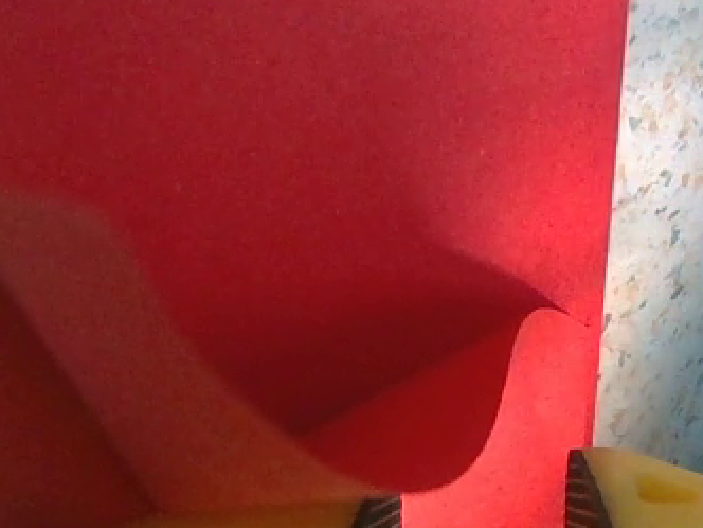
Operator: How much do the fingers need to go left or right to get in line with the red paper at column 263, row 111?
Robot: 0.017 meters left.
